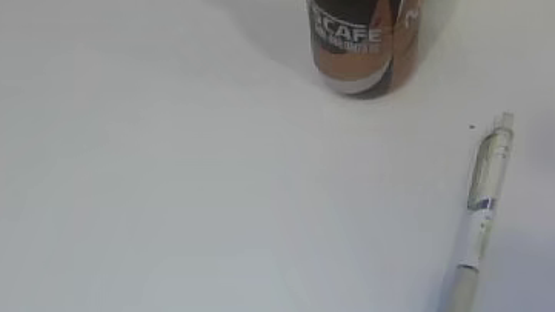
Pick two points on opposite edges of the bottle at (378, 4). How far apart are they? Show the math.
Real size ~ 5.4 cm
Edge pixels: (308, 4), (420, 4)
Apparent size = 420 - 308 = 112 px
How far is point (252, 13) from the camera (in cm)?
44.1
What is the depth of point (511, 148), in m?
0.411
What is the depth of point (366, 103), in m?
0.420
